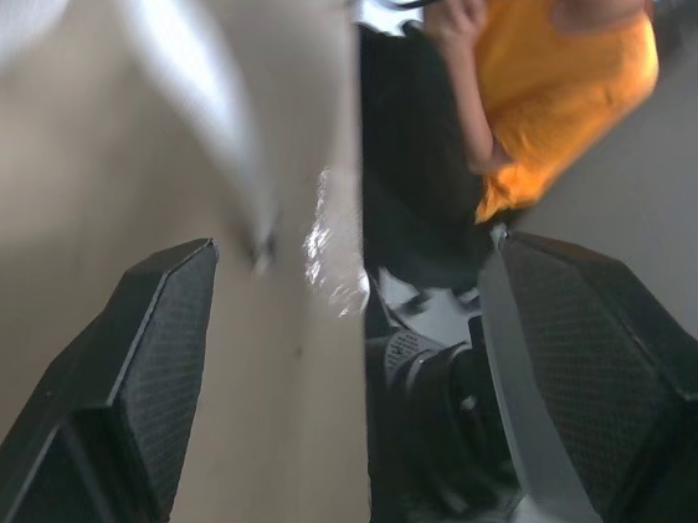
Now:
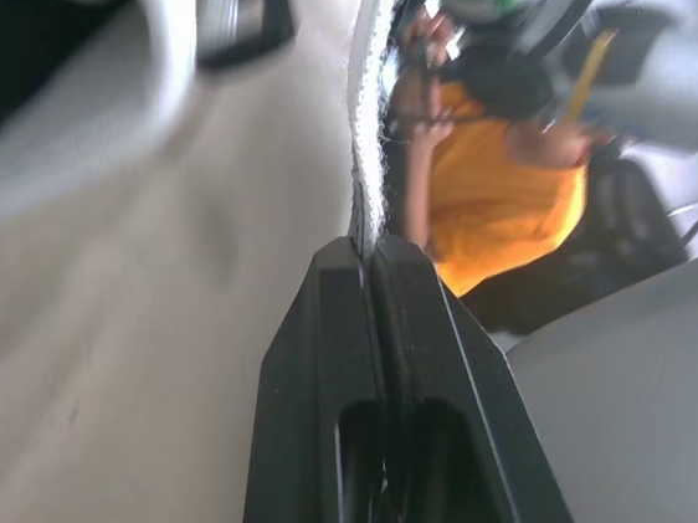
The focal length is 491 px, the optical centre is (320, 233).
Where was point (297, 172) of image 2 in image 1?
[278, 77]
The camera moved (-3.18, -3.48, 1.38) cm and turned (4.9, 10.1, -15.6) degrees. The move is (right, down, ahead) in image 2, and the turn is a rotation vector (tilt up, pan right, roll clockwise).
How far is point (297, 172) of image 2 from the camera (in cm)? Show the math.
In image 1: (278, 77)
Lens distortion: small
Corrected for the turn = (278, 77) rotated by (-4.9, -10.1, 15.6) degrees = (230, 101)
Parallax in y = 101 - 172 = -71 px
Pixels from centre = 101 - 233 = -132 px
Depth = (focal length * move down - pixels from centre * move ahead) / parallax = (491 * (-3.48) - (-132) * 1.38) / (-71) = (-1708.68 - (-182.16)) / (-71) = -1526.52 / (-71) = 21.5 cm
